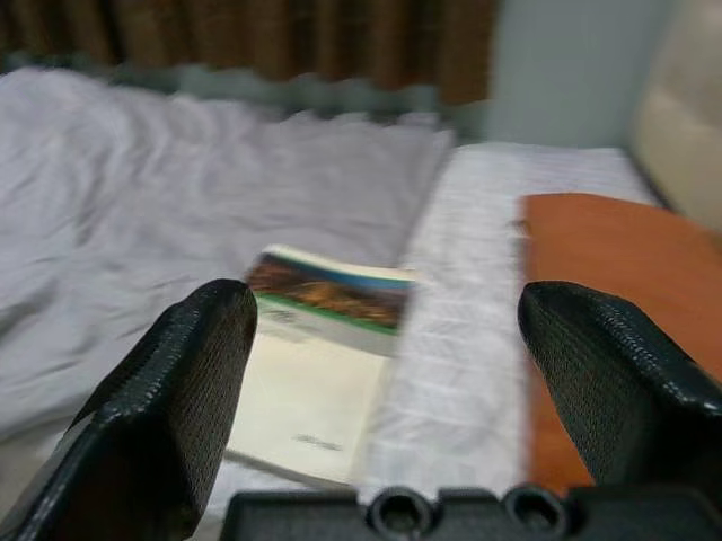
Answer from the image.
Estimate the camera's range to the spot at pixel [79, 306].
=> The spot at pixel [79, 306] sits about 0.484 meters away.
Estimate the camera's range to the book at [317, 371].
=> The book at [317, 371] sits about 0.459 meters away.
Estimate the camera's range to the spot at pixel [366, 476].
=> The spot at pixel [366, 476] sits about 0.382 meters away.
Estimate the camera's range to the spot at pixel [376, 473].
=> The spot at pixel [376, 473] sits about 0.384 meters away.
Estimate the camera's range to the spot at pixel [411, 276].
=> The spot at pixel [411, 276] sits about 0.589 meters away.
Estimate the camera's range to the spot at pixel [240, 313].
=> The spot at pixel [240, 313] sits about 0.092 meters away.
